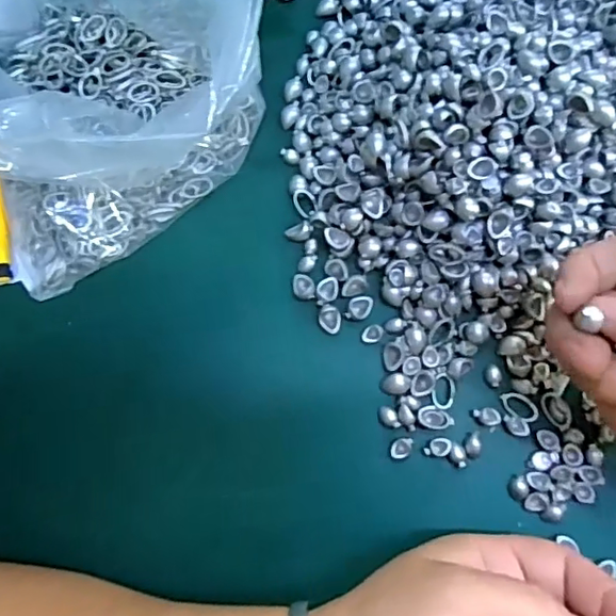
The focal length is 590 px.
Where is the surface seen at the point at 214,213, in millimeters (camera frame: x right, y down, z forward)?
(-47, -48, 291)

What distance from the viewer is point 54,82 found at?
0.269m

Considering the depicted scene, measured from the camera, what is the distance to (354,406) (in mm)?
273

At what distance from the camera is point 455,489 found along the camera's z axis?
0.265 metres

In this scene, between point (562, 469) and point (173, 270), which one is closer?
point (562, 469)

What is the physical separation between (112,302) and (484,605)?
199mm

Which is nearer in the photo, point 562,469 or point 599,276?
point 599,276

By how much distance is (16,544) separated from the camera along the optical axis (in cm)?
26.1

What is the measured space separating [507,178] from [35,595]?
0.251 meters

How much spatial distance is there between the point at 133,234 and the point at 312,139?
0.328 feet

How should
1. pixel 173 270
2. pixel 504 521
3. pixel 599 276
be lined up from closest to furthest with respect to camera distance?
1. pixel 599 276
2. pixel 504 521
3. pixel 173 270

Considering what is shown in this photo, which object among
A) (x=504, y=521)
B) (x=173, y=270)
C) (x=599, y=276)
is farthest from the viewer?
(x=173, y=270)

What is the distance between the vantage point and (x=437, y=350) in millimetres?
274

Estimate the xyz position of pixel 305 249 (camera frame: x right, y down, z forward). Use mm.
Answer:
(-1, -29, 285)

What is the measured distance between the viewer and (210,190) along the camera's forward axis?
290 mm

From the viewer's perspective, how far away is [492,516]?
0.263 metres

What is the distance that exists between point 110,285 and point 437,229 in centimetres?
15.7

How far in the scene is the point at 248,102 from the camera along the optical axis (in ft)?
0.932

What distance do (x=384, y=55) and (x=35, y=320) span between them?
213 mm

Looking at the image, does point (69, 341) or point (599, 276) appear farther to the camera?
point (69, 341)

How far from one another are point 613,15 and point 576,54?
0.034m

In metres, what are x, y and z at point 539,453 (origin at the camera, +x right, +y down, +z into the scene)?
(0.100, 0.062, 0.268)

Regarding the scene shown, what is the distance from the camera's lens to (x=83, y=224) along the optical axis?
0.272 m
